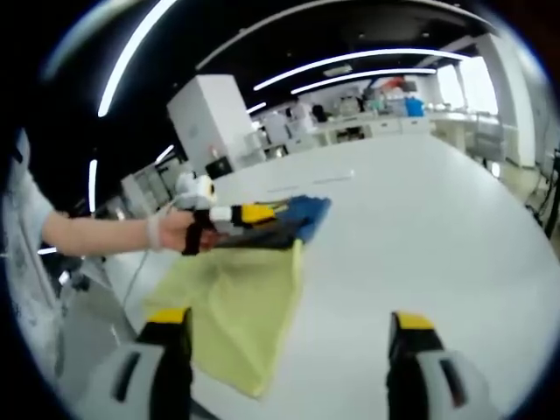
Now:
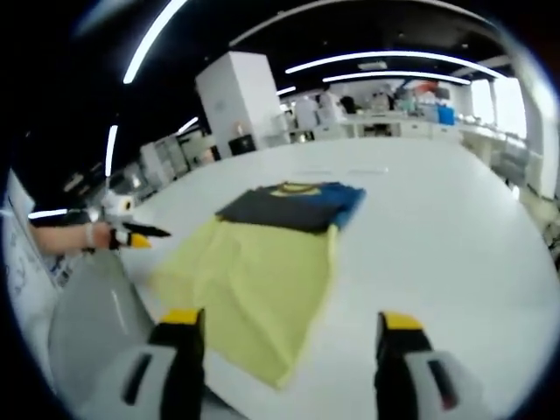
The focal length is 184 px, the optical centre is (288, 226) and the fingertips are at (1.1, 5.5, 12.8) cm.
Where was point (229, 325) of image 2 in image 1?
[209, 342]
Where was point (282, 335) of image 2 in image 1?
[255, 347]
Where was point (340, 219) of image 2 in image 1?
[305, 232]
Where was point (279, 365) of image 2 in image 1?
[254, 376]
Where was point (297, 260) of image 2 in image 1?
[266, 277]
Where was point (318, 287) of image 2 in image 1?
[285, 300]
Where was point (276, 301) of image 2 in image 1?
[248, 317]
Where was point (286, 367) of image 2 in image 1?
[260, 377]
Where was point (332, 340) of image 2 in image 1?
[302, 348]
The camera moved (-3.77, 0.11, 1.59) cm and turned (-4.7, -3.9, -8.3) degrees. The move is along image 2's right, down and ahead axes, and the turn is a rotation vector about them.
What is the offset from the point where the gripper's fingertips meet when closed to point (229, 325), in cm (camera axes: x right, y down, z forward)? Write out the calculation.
In image 1: (209, 342)
Lens distortion: too large to triangulate
Estimated depth ≈ 19.5 cm
Right of the camera ≈ -7.2 cm
Down from the camera ≈ 12.2 cm
From the fingertips = (right, down, depth) − fingertips = (-7.2, 12.2, 19.5) − (1.1, 5.5, 12.8) = (-8.3, 6.7, 6.7) cm
Would closing now pinch that exact spot? no
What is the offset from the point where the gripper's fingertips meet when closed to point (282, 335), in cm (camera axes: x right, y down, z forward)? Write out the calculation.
In image 1: (255, 347)
Lens distortion: too large to triangulate
Estimated depth ≈ 17.2 cm
Right of the camera ≈ -0.6 cm
Down from the camera ≈ 11.7 cm
From the fingertips = (right, down, depth) − fingertips = (-0.6, 11.7, 17.2) − (1.1, 5.5, 12.8) = (-1.7, 6.2, 4.4) cm
Would closing now pinch that exact spot? no
